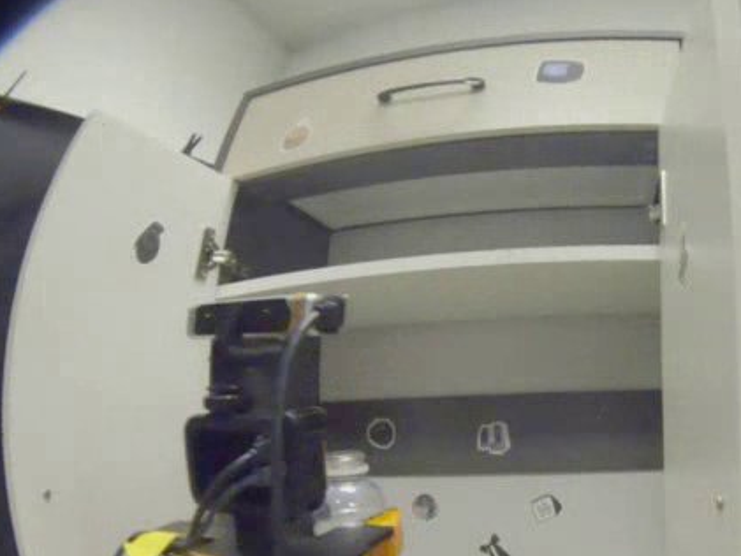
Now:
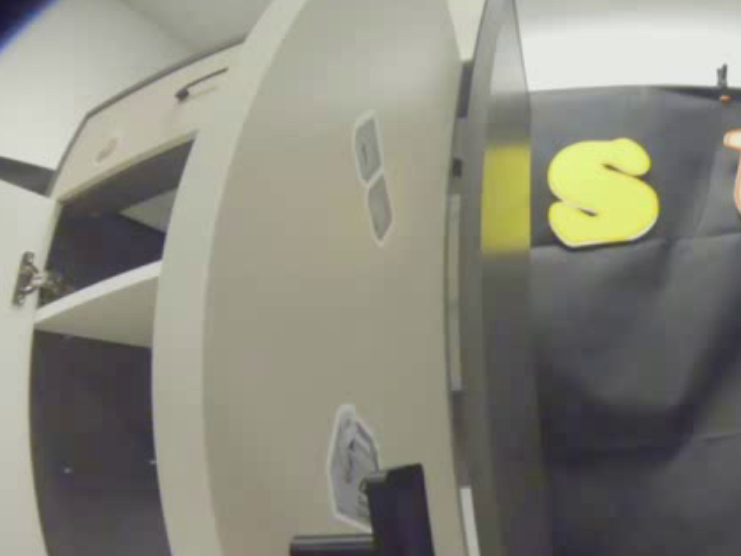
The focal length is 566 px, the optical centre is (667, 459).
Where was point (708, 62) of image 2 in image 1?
out of view
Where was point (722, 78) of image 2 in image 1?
out of view
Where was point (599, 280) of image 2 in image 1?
hidden
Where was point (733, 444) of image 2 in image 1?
out of view
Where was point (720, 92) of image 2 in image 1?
out of view
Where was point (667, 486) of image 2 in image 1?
out of view
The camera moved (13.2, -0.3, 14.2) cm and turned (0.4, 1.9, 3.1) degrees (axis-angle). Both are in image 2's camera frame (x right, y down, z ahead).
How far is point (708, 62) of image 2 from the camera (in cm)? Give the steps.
Match in image 1: out of view, so can't triangulate
Estimated depth ≈ 89.6 cm
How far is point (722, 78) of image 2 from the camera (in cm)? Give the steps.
Match in image 1: out of view, so can't triangulate
Estimated depth ≈ 89.7 cm
